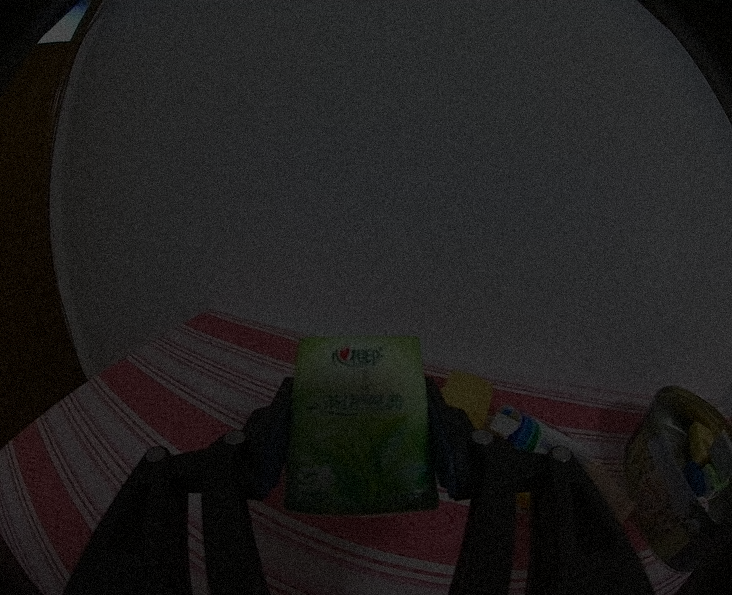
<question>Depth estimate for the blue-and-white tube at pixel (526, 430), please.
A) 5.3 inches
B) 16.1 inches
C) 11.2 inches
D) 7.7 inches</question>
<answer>D)</answer>
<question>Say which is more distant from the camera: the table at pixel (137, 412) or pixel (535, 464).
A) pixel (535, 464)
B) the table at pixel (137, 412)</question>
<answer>B)</answer>
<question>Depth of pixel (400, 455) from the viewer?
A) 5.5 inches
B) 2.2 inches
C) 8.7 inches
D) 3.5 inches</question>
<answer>D)</answer>
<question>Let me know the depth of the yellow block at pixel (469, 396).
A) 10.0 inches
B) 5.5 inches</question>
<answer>A)</answer>
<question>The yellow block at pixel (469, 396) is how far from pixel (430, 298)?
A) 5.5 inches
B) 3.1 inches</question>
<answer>A)</answer>
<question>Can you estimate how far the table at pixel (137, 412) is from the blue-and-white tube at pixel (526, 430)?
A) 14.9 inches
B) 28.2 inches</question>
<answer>A)</answer>
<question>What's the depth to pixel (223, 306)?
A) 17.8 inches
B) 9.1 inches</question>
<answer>A)</answer>
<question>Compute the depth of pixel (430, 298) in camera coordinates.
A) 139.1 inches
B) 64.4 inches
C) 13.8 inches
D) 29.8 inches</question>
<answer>C)</answer>
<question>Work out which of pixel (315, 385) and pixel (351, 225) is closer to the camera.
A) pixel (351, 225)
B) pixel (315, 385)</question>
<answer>B)</answer>
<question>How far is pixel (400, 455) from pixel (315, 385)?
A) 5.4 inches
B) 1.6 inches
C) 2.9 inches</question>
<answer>B)</answer>
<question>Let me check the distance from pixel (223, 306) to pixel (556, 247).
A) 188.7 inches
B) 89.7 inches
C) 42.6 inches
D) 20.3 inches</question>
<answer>D)</answer>
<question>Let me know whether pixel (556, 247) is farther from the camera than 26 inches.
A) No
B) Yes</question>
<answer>A)</answer>
